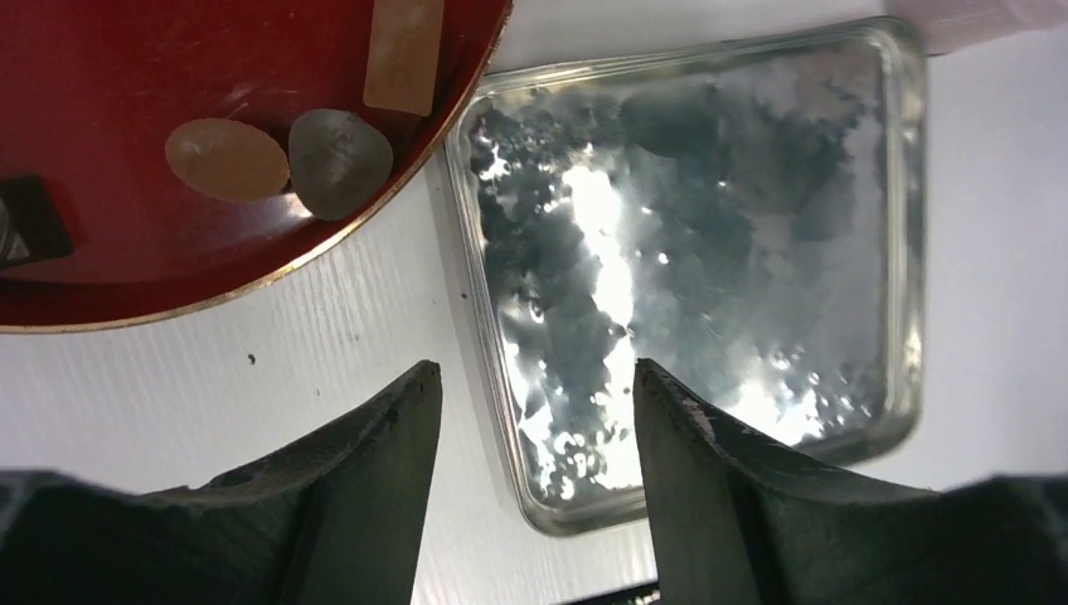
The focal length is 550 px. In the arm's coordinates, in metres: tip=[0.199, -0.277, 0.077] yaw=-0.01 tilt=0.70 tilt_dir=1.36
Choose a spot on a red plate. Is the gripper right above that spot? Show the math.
Red plate: pixel (120, 68)
Spot straight below the gripper: (508, 318)
Offset right in the picture ≈ -0.124 m
Offset up in the picture ≈ 0.089 m
Picture right, in the arm's axes = (cos(yaw), sin(yaw)) = (cos(-0.01), sin(-0.01)) = (1.000, -0.010)
Picture up, in the arm's axes = (-sin(yaw), cos(yaw)) = (0.010, 1.000)
Move = offset right × picture right + offset up × picture up = -0.124 × (1.000, -0.010) + 0.089 × (0.010, 1.000) = (-0.123, 0.090) m
Goal = tip + move = (0.199, -0.277) + (-0.123, 0.090) = (0.076, -0.187) m
Distance to move = √((-0.123)² + 0.090²) = 0.152 m
Lined up (within 0.02 m)? 0.152 ≥ 0.02, so no
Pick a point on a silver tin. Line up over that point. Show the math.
Silver tin: pixel (688, 183)
Spot straight below the gripper: (508, 318)
Offset right in the picture ≈ 0.071 m
Offset up in the picture ≈ 0.052 m
Picture right, in the arm's axes = (cos(yaw), sin(yaw)) = (cos(-0.01), sin(-0.01)) = (1.000, -0.010)
Picture up, in the arm's axes = (-sin(yaw), cos(yaw)) = (0.010, 1.000)
Move = offset right × picture right + offset up × picture up = 0.071 × (1.000, -0.010) + 0.052 × (0.010, 1.000) = (0.072, 0.051) m
Goal = tip + move = (0.199, -0.277) + (0.072, 0.051) = (0.271, -0.226) m
Distance to move = √(0.072² + 0.051²) = 0.088 m
Already lined up (within 0.02 m)? 0.088 ≥ 0.02, so no
